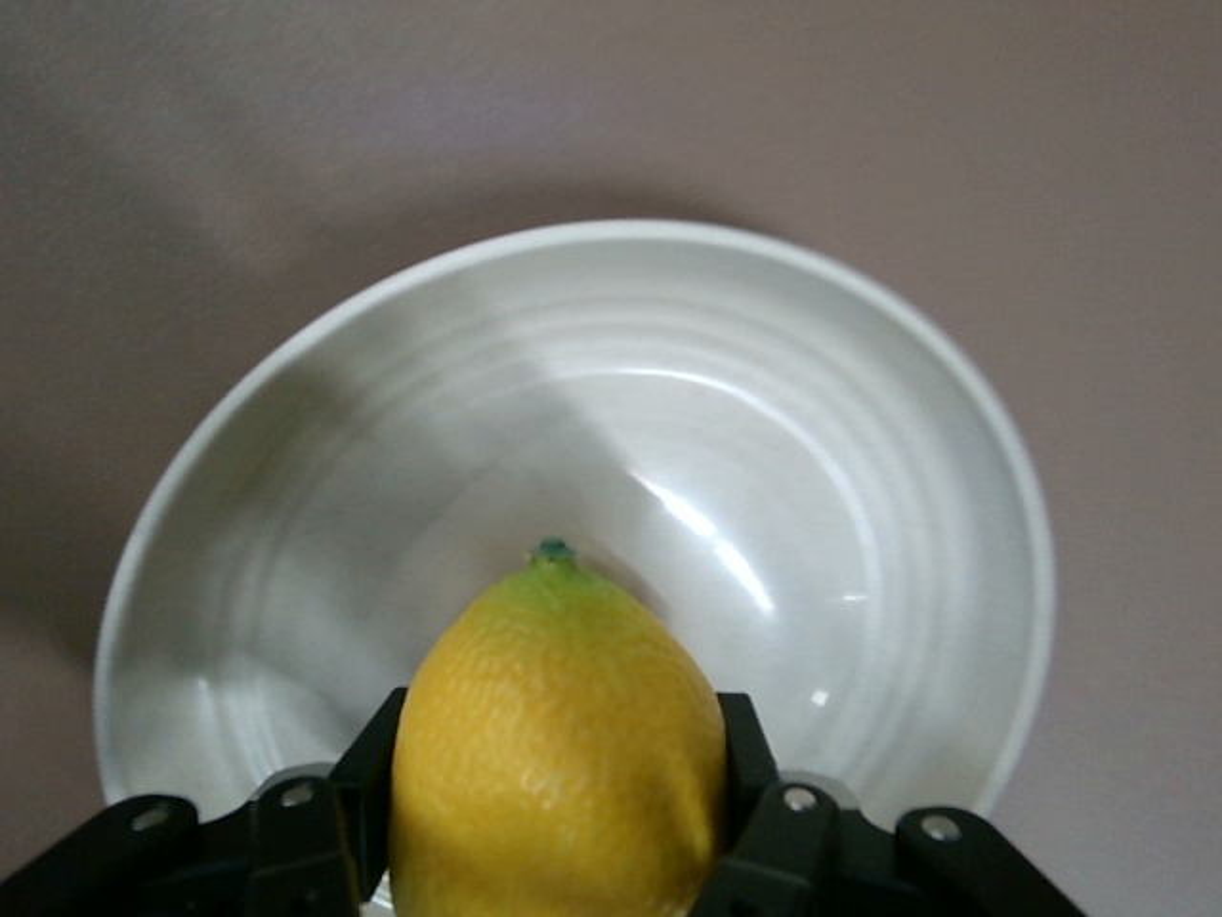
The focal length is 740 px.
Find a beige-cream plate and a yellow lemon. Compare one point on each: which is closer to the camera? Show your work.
Beige-cream plate: at (575, 287), depth ≈ 13.1 cm
Yellow lemon: at (556, 747), depth ≈ 10.7 cm
Compare the depths: 10.7 < 13.1
Answer: yellow lemon
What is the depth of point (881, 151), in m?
0.16
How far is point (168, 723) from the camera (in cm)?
13.9
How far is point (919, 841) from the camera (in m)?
0.10
